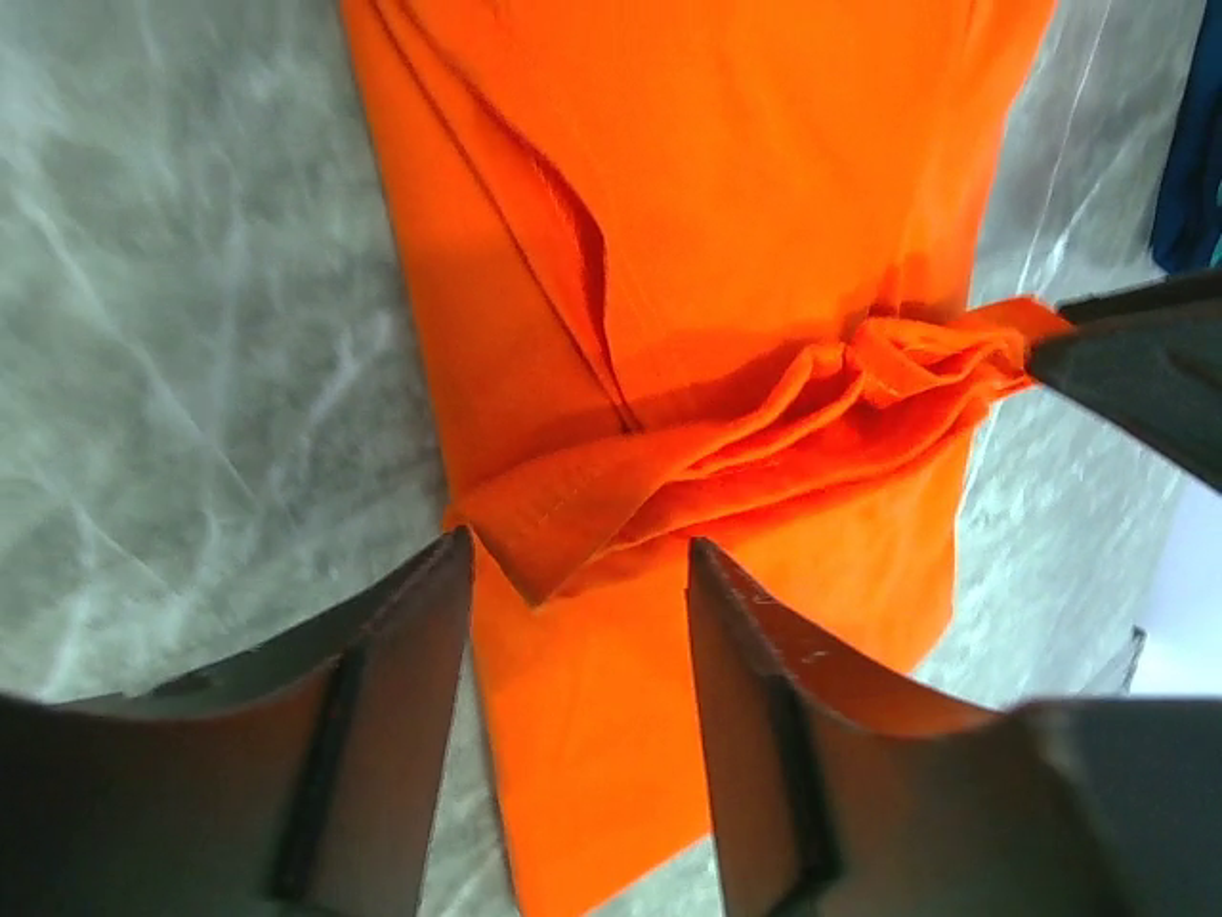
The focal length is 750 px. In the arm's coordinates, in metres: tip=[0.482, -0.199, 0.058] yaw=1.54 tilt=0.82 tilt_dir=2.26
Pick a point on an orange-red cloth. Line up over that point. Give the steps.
Orange-red cloth: at (684, 218)
Going straight down, the gripper lands at: (563, 542)
Error right in the image ≈ 0.054 m
Error up in the image ≈ 0.060 m
Image right, in the arm's axes = (cos(yaw), sin(yaw)) = (cos(1.54), sin(1.54)) = (0.031, 1.000)
Image up, in the arm's axes = (-sin(yaw), cos(yaw)) = (-1.000, 0.031)
Move = error right × image right + error up × image up = 0.054 × (0.031, 1.000) + 0.060 × (-1.000, 0.031) = (-0.058, 0.056) m
New position = tip + move = (0.482, -0.199) + (-0.058, 0.056) = (0.424, -0.143) m
Distance to move = √((-0.058)² + 0.056²) = 0.081 m
Lined up already (within 0.02 m)? 0.081 ≥ 0.02, so no
